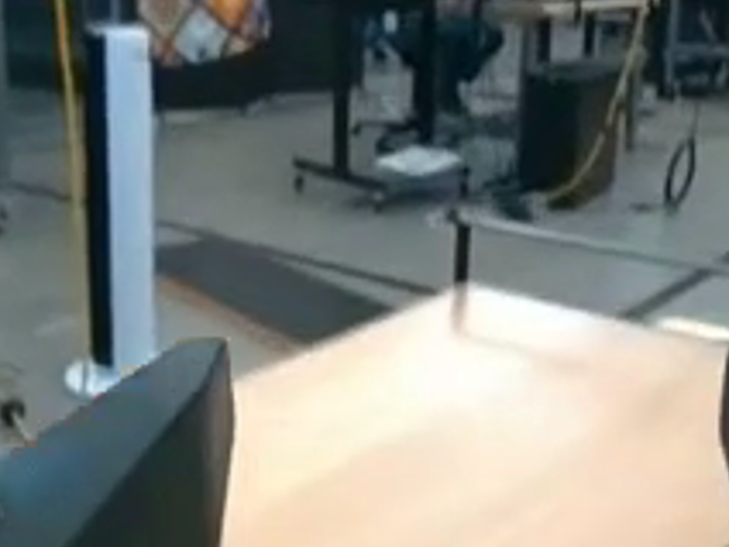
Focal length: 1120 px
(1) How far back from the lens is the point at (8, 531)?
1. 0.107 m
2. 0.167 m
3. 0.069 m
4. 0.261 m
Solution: 3
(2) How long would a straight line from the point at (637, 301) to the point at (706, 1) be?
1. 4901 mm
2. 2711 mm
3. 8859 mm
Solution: 2
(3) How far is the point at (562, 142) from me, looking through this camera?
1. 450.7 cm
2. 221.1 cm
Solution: 1
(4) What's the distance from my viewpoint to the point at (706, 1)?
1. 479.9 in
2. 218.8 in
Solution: 2
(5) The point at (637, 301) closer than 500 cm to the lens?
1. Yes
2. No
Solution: 1
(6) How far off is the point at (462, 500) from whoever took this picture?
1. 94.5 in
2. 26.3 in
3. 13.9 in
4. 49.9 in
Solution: 3
